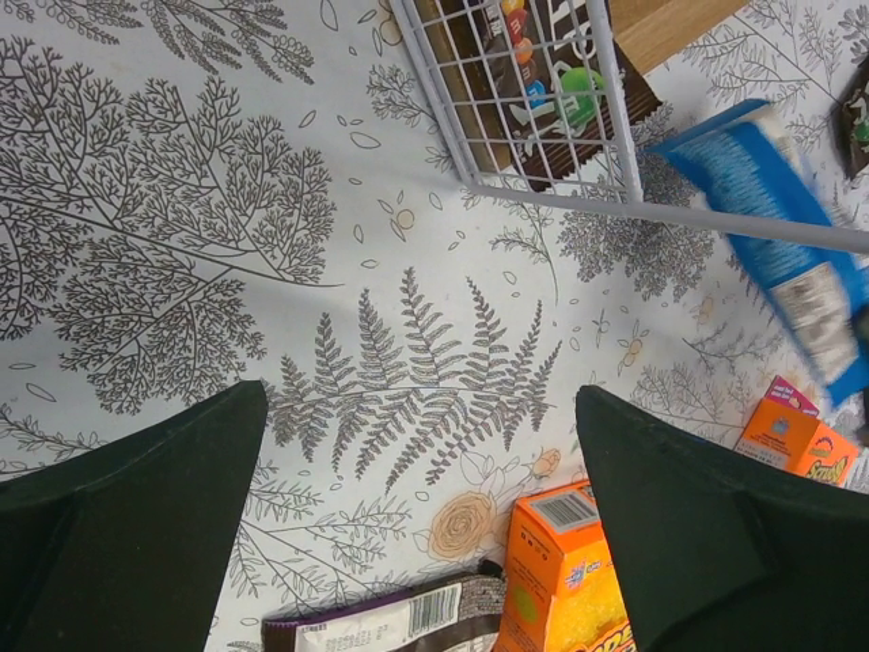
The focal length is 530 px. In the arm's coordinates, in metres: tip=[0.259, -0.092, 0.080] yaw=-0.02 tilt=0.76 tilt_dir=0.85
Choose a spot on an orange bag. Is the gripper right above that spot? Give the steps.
Orange bag: at (570, 571)
Spot straight below the gripper: (333, 333)
Offset right in the image ≈ 0.100 m
Offset up in the image ≈ -0.127 m
Image right, in the arm's axes = (cos(yaw), sin(yaw)) = (cos(-0.02), sin(-0.02)) = (1.000, -0.020)
Image up, in the arm's axes = (-sin(yaw), cos(yaw)) = (0.020, 1.000)
Move = offset right × image right + offset up × image up = 0.100 × (1.000, -0.020) + (-0.127) × (0.020, 1.000) = (0.097, -0.129) m
Target = tip + move = (0.259, -0.092) + (0.097, -0.129) = (0.356, -0.221) m
Length of the move = √(0.097² + (-0.129)²) = 0.161 m
Lined up (within 0.02 m)? 0.161 ≥ 0.02, so no
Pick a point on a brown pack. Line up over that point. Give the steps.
Brown pack: at (394, 625)
Spot straight below the gripper: (333, 333)
Offset right in the image ≈ 0.019 m
Offset up in the image ≈ -0.145 m
Image right, in the arm's axes = (cos(yaw), sin(yaw)) = (cos(-0.02), sin(-0.02)) = (1.000, -0.020)
Image up, in the arm's axes = (-sin(yaw), cos(yaw)) = (0.020, 1.000)
Move = offset right × image right + offset up × image up = 0.019 × (1.000, -0.020) + (-0.145) × (0.020, 1.000) = (0.016, -0.145) m
Target = tip + move = (0.259, -0.092) + (0.016, -0.145) = (0.275, -0.237) m
Length of the move = √(0.016² + (-0.145)²) = 0.146 m
Already lined up (within 0.02 m)? 0.146 ≥ 0.02, so no
